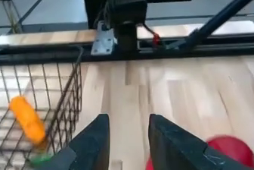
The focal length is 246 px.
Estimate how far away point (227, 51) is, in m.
0.561
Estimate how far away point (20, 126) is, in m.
0.445
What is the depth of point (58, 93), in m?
0.512
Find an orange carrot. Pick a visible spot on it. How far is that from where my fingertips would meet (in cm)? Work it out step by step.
Where the fingertips would meet: pixel (130, 124), depth ≈ 11.0 cm
Orange carrot: pixel (27, 118), depth ≈ 41.5 cm
Ahead = object depth - fingertip depth = 41.5 - 11.0 = 30.5 cm
Right of the fingertips ≈ -14.5 cm
Down from the fingertips ≈ 4.4 cm
Straight-line distance = sqrt(ahead^2 + right^2 + down^2) = sqrt(30.5^2 + (-14.5)^2 + 4.4^2) = 34.1 cm
